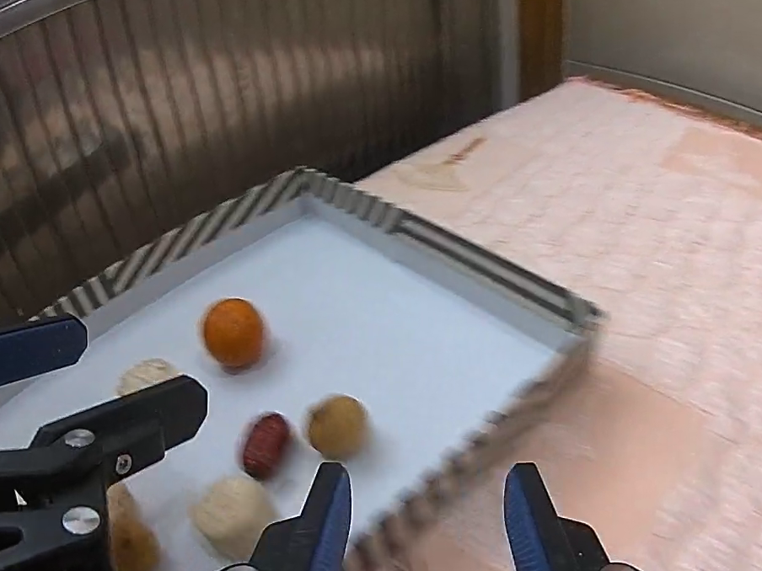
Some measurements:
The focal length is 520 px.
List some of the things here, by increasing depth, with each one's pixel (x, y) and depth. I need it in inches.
1. white garlic bulb: [234, 513], 6.7 in
2. brown round fruit: [337, 428], 7.6 in
3. red date: [266, 441], 7.8 in
4. orange fruit: [233, 329], 9.1 in

